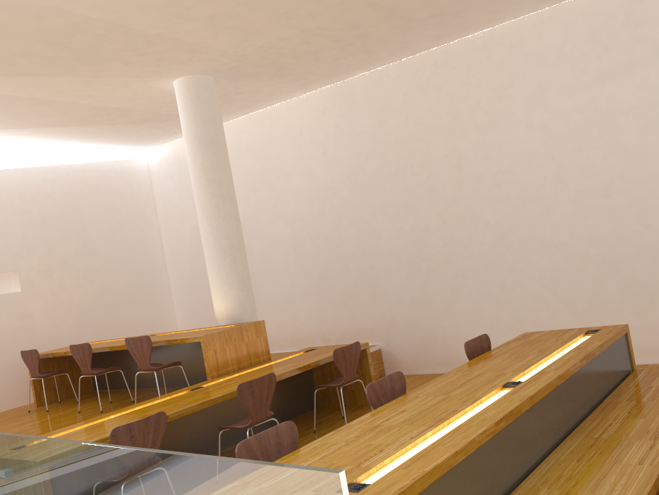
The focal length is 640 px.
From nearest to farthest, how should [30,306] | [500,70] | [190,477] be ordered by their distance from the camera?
1. [190,477]
2. [500,70]
3. [30,306]

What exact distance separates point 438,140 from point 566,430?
161 inches

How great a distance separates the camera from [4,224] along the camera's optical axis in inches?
318

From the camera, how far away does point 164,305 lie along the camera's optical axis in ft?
31.8

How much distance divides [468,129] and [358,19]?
1.65 meters

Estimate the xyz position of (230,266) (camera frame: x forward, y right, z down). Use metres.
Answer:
(6.55, -1.00, 0.20)

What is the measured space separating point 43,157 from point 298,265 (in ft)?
12.3

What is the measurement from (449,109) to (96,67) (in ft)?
11.4

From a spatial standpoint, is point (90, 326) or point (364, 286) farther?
point (90, 326)

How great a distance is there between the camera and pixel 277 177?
8284 mm

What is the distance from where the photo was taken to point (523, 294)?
638 cm

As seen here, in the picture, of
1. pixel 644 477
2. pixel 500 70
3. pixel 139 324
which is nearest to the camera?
pixel 644 477

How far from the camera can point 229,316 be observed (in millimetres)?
6530

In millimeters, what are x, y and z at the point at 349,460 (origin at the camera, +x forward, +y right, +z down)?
(2528, 78, 842)

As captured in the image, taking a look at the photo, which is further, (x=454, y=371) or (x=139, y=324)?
(x=139, y=324)

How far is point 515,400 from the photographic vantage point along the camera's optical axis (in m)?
2.97

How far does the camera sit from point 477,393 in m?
3.25

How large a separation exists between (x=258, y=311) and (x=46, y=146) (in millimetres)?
3559

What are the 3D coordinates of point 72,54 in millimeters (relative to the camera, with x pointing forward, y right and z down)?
(5713, -2251, -1684)

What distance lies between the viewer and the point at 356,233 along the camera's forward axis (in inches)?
299

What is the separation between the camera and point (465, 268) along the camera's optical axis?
6748 mm

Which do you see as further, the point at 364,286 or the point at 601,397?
the point at 364,286

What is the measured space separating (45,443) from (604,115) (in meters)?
5.13
